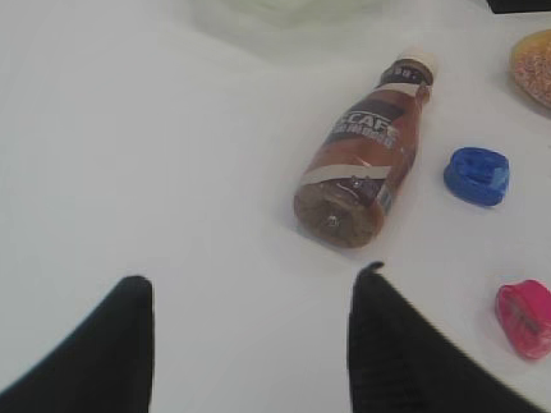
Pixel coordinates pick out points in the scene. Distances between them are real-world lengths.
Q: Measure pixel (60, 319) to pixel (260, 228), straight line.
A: 13.4cm
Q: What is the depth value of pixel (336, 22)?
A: 53.4cm
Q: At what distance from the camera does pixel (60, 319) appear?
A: 37.0cm
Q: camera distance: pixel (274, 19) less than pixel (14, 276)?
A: no
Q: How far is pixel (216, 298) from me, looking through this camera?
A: 38.5cm
